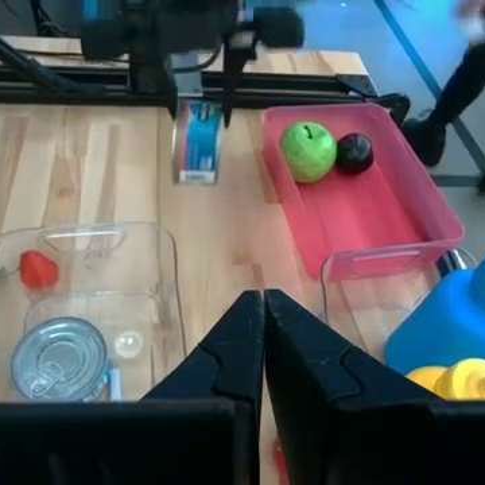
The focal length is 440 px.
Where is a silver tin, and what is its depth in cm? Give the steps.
Pixel: (70, 353)
Edges: (11, 359), (107, 359)
Span in pixels = 107 − 11 = 96 px
True span ≈ 8.5 cm
Distance from the camera = focal length × true span ÷ span in pixels = 440 × 8.5 ÷ 96 = 39.0 cm
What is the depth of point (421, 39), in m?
2.83
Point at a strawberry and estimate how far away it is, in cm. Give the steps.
Pixel: (38, 267)
Edges: (39, 251), (39, 294)
Span in pixels = 294 − 251 = 43 px
True span ≈ 4.8 cm
Distance from the camera = focal length × true span ÷ span in pixels = 440 × 4.8 ÷ 43 = 49.1 cm
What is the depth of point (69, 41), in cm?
77.2
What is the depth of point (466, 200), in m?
1.93
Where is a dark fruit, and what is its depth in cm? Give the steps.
Pixel: (353, 152)
Edges: (354, 132), (354, 174)
Span in pixels = 174 − 132 = 42 px
True span ≈ 5.8 cm
Distance from the camera = focal length × true span ÷ span in pixels = 440 × 5.8 ÷ 42 = 60.8 cm
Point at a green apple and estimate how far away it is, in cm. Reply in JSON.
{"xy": [309, 148], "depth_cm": 57.1}
